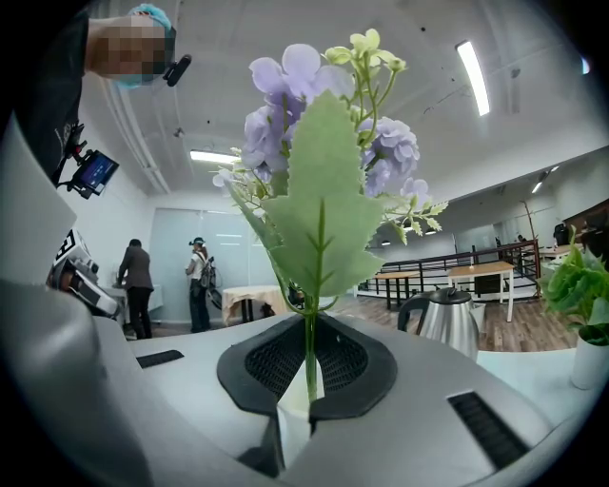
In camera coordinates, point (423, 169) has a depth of 260.1 centimetres.
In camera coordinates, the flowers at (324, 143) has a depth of 6.7 centimetres.
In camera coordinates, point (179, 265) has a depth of 237.8 centimetres.
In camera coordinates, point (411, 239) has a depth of 391.6 centimetres.
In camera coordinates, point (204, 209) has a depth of 290.1 centimetres.
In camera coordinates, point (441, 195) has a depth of 241.7 centimetres.
